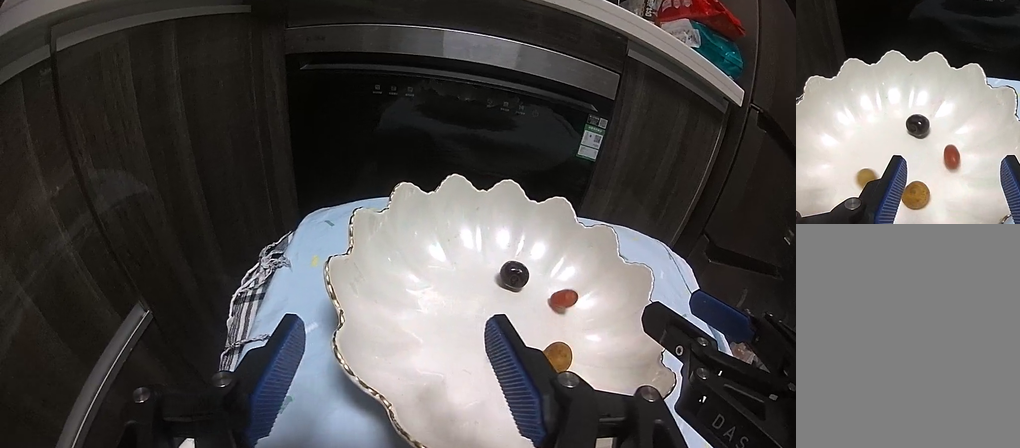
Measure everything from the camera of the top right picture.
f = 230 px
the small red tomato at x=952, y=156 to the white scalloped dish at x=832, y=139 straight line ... 15.4 cm.
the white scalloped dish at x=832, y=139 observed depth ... 28.2 cm.
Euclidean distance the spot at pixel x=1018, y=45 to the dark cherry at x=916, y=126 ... 33.3 cm.
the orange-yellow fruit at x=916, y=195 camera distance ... 19.9 cm.
